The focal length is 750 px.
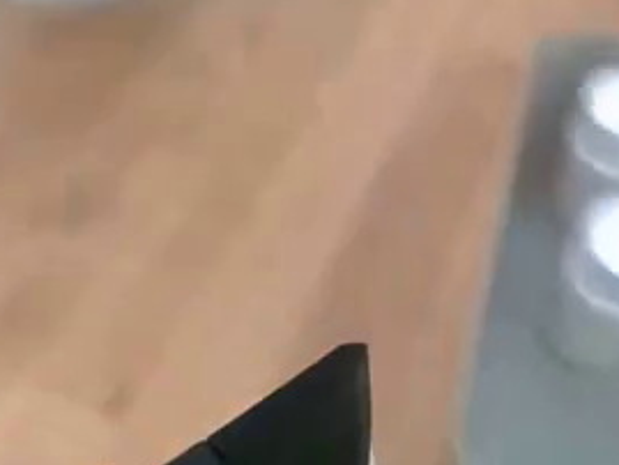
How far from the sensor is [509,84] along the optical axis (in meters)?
0.390

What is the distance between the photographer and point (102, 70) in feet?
1.372

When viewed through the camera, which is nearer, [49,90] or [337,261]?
[337,261]

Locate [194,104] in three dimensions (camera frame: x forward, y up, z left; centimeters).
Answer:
(39.9, 6.5, 5.6)

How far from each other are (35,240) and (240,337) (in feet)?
0.350

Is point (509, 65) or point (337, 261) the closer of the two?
point (337, 261)

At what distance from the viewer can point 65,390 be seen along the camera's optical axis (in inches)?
12.41

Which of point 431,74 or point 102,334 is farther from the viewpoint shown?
point 431,74

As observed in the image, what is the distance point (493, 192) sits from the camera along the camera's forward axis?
0.352m

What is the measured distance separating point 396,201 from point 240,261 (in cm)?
7.7

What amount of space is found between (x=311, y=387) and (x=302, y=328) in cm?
23.1

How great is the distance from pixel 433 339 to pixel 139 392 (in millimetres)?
119

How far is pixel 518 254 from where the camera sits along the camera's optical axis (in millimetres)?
330

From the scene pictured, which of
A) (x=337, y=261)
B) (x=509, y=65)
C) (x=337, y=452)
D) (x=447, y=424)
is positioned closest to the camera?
(x=337, y=452)

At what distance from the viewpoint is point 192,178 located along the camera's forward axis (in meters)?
0.371

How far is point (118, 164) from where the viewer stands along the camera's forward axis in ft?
1.246

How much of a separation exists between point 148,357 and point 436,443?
0.400ft

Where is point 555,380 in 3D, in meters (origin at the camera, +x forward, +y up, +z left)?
(0.293, -0.061, -0.101)

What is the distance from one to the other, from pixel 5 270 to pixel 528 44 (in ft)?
0.935

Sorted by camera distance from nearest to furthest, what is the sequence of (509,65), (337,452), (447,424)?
(337,452)
(447,424)
(509,65)

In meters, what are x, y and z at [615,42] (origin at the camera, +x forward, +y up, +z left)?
(0.402, 0.109, -0.174)

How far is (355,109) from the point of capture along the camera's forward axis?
0.389 m

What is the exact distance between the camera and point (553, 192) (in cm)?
34.7
